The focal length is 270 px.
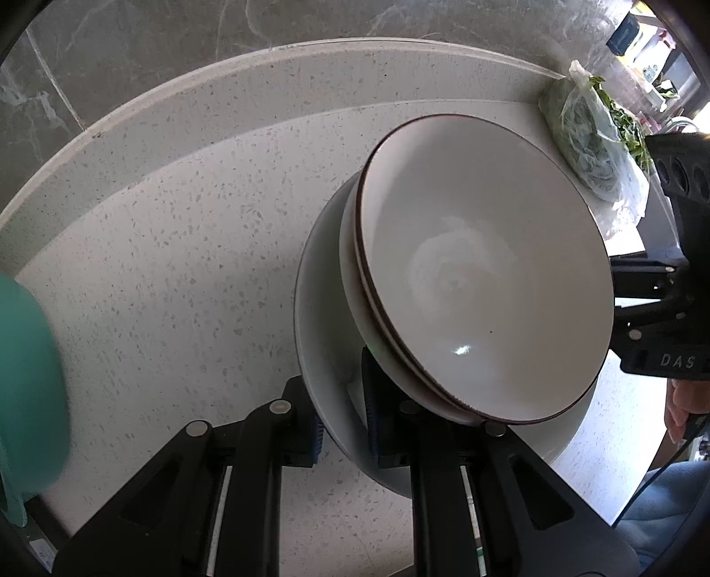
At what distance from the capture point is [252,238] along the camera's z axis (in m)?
0.170

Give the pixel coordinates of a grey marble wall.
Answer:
(178, 45)

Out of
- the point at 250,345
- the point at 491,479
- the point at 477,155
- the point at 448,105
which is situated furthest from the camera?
the point at 448,105

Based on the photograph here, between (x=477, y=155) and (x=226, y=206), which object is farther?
(x=226, y=206)

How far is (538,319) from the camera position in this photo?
0.100m

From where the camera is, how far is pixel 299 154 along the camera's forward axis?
193 mm

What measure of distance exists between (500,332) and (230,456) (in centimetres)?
11.0

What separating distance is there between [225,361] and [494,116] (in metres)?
0.365

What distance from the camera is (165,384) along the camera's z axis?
137 mm

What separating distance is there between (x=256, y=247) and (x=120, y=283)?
0.111 meters

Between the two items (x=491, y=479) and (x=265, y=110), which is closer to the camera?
(x=491, y=479)

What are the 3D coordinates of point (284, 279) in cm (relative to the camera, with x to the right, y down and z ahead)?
(-3.9, -0.4, 16.6)

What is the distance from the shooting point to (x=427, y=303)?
0.103m

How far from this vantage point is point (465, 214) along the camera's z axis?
0.355 feet

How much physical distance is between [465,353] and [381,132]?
0.642ft

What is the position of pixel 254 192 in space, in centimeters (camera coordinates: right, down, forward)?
(-6.6, -6.7, 17.9)

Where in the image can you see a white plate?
(324, 320)

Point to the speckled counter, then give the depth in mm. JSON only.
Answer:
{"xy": [178, 266], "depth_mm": 158}

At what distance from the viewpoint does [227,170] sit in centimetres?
18.2

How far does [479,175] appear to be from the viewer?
3.96 inches
